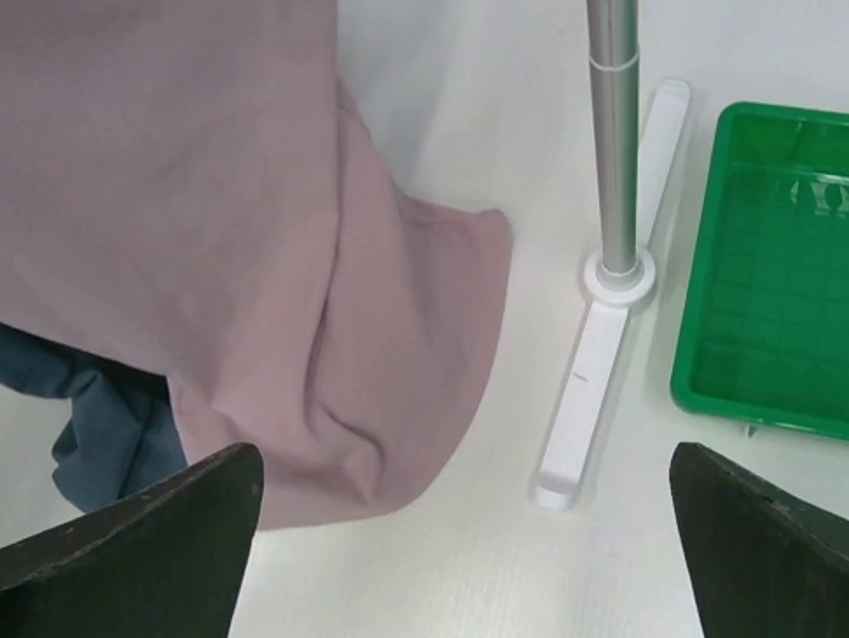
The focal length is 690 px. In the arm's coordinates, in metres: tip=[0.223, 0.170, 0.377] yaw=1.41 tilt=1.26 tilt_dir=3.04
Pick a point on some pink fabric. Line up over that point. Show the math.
Pink fabric: at (161, 194)
Spot straight below the gripper: (551, 582)
Offset right in the picture ≈ -0.228 m
Offset up in the picture ≈ 0.218 m
Picture right, in the arm's axes = (cos(yaw), sin(yaw)) = (cos(1.41), sin(1.41)) = (0.160, 0.987)
Picture up, in the arm's axes = (-sin(yaw), cos(yaw)) = (-0.987, 0.160)
Move = offset right × picture right + offset up × picture up = -0.228 × (0.160, 0.987) + 0.218 × (-0.987, 0.160) = (-0.252, -0.190) m
Target = tip + move = (0.223, 0.170) + (-0.252, -0.190) = (-0.029, -0.020) m
Length of the move = √((-0.252)² + (-0.190)²) = 0.316 m
Lined up already (within 0.02 m)? 0.316 ≥ 0.02, so no
